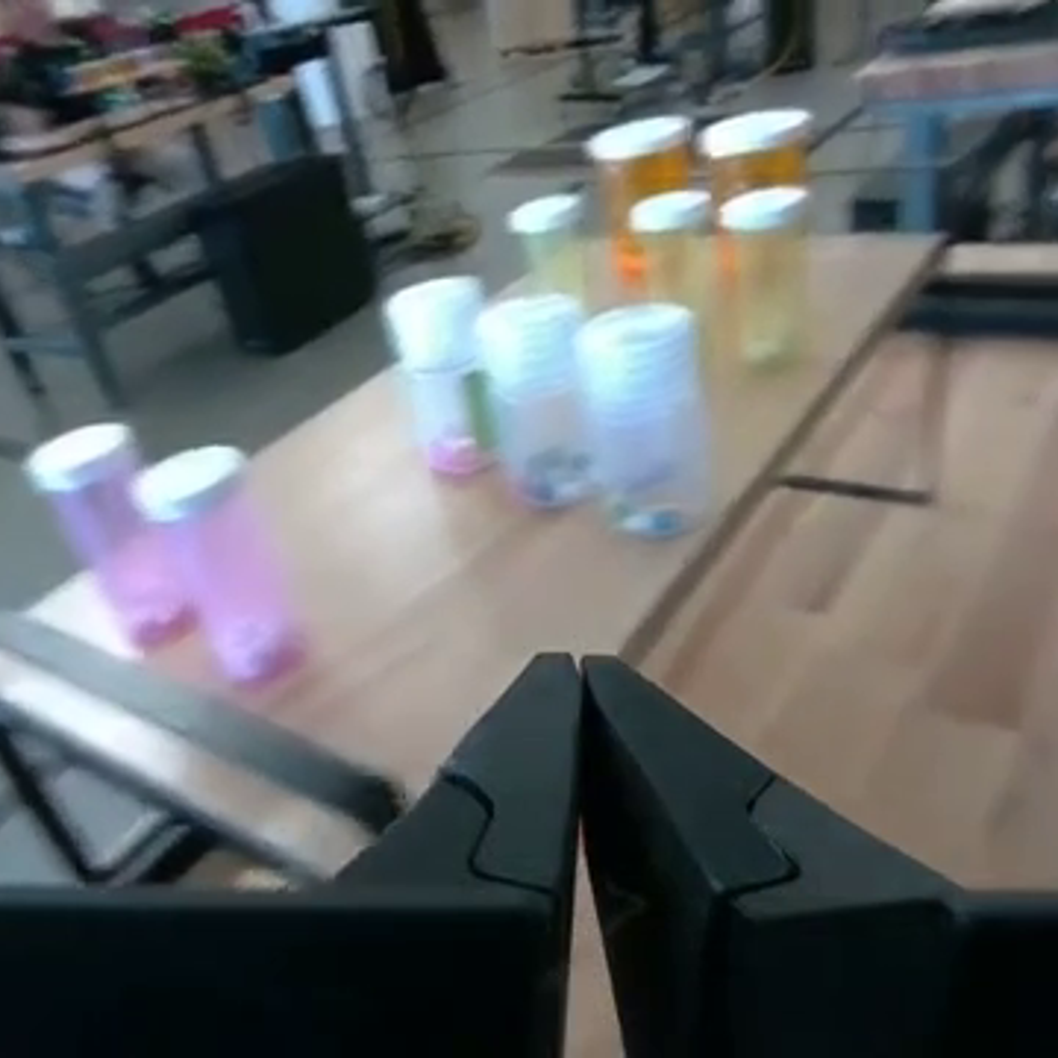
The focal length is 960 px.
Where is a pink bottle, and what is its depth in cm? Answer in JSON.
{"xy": [189, 489], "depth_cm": 23.1}
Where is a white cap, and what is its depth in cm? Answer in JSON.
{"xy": [680, 210], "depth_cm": 34.9}
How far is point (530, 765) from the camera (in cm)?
7.6
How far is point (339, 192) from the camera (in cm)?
334.3
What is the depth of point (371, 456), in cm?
36.2
